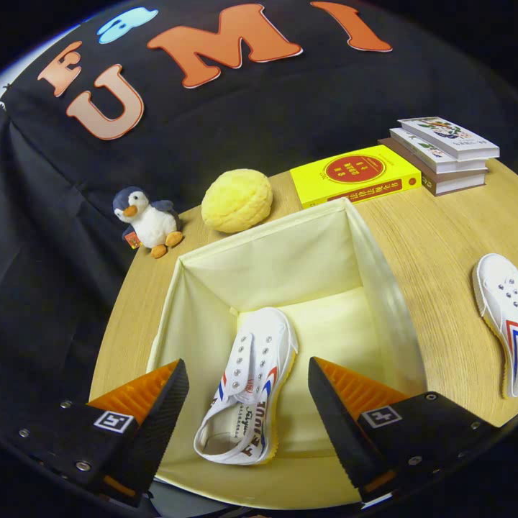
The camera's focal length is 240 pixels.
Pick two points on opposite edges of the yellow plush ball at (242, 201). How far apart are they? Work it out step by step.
True size ≈ 14.2 cm
Opposite edges: (202, 201), (271, 201)
Apparent size = 271 - 202 = 69 px
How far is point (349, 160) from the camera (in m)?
0.457
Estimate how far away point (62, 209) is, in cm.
76.7
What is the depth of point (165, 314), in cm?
21.0
